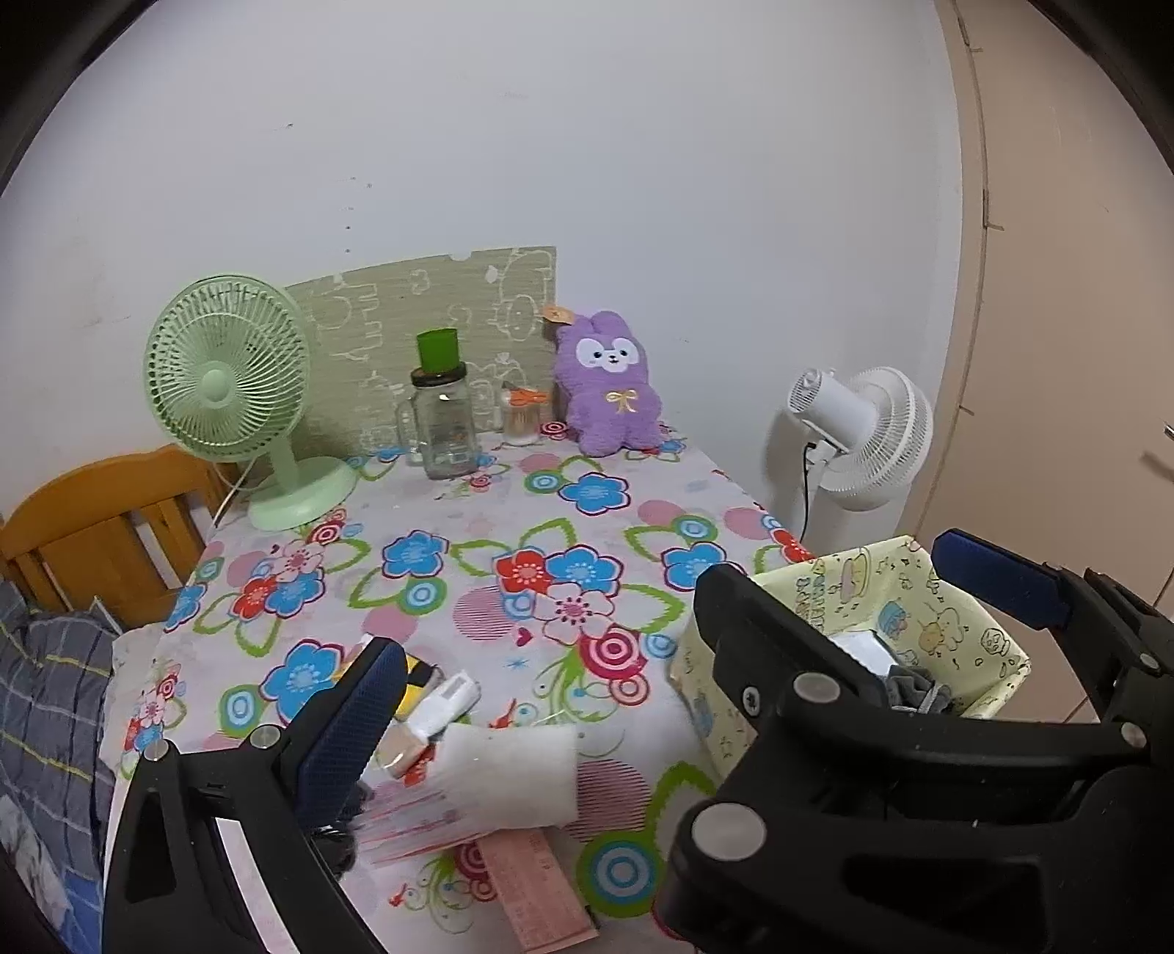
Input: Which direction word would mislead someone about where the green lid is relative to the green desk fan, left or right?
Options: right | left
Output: left
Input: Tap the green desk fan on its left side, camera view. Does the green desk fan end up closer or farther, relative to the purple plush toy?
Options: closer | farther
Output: closer
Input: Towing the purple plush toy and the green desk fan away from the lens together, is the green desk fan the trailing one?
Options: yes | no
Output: yes
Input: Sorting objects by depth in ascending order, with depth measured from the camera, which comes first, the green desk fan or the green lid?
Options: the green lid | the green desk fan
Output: the green desk fan
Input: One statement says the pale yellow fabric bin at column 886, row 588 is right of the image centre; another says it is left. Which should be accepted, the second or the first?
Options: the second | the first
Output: the first
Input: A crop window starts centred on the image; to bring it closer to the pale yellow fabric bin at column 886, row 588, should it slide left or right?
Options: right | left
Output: right
